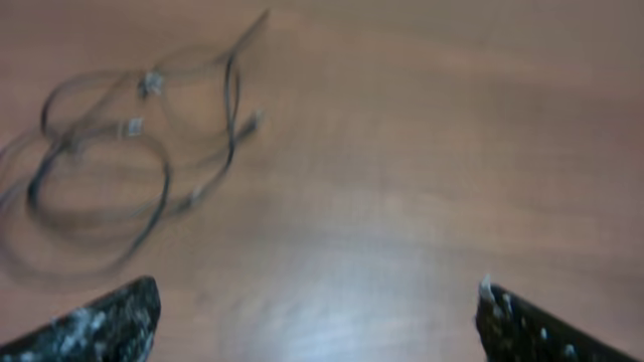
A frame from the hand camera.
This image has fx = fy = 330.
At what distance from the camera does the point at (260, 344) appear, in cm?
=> 32.6 cm.
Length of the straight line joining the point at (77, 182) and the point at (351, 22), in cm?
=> 52.9 cm.
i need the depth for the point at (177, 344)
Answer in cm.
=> 31.7 cm.
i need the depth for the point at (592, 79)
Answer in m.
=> 0.653 m.
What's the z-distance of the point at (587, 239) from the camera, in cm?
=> 44.7 cm.
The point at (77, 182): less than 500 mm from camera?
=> Yes.
